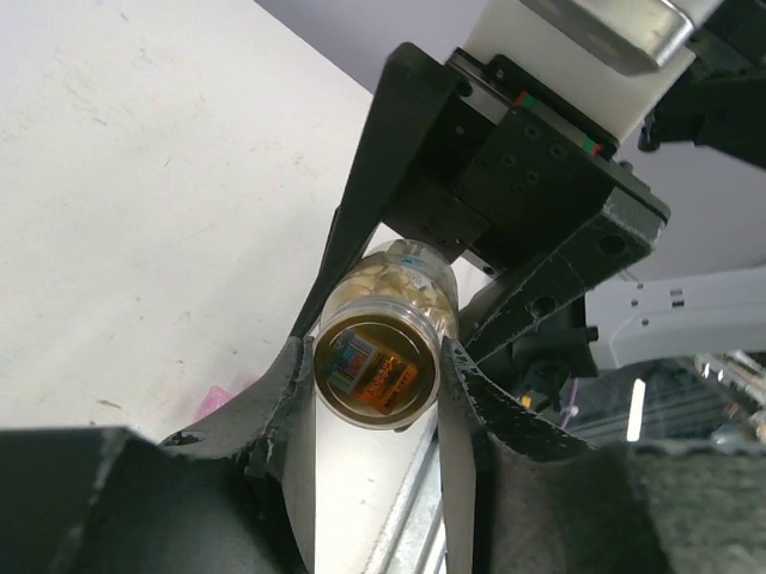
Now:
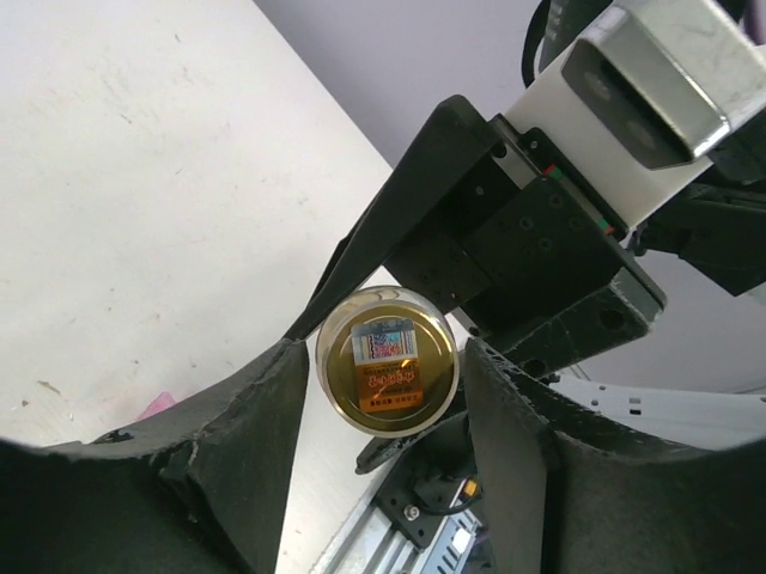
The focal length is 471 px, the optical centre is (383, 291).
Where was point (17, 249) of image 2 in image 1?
[38, 282]
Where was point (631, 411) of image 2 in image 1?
[673, 304]
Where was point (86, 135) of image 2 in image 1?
[67, 150]
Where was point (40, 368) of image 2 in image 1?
[95, 389]
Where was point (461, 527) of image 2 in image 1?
hidden
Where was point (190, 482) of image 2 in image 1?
on the gripper
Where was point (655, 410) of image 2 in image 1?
[699, 298]
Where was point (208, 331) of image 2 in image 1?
[240, 316]
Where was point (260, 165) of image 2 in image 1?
[246, 134]
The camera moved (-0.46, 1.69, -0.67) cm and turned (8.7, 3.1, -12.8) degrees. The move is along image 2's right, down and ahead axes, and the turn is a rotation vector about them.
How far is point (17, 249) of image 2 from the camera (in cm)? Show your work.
Match in image 1: (38, 282)
Lens distortion: small
Without the rotation = (38, 282) rotated by (-8.7, -3.1, 12.8) degrees = (2, 272)
Parallax in y = 272 − 249 = 23 px
Pixels from centre = 272 − 291 = -19 px
Depth = (focal length × move down − pixels from centre × move ahead) ÷ parallax = (471 × 1.69 − (-19) × (-0.67)) ÷ 23 = (795.99 − 12.73) ÷ 23 = 783.26 ÷ 23 = 34.1 cm
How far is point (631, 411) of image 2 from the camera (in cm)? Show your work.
Match in image 1: (673, 304)
Lens distortion: small
Without the rotation = (673, 304) rotated by (-8.7, -3.1, 12.8) degrees = (628, 436)
Parallax in y = 436 − 411 = 25 px
Pixels from centre = 436 − 291 = 145 px
Depth = (focal length × move down − pixels from centre × move ahead) ÷ parallax = (471 × 1.69 − 145 × (-0.67)) ÷ 25 = (795.99 − (-97.15)) ÷ 25 = 893.14 ÷ 25 = 35.7 cm
